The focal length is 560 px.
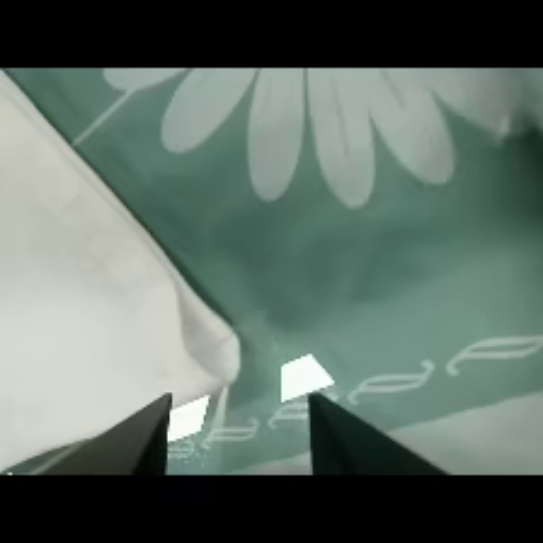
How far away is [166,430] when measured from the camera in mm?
182

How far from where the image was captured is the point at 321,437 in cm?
17.9

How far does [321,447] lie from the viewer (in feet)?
0.59
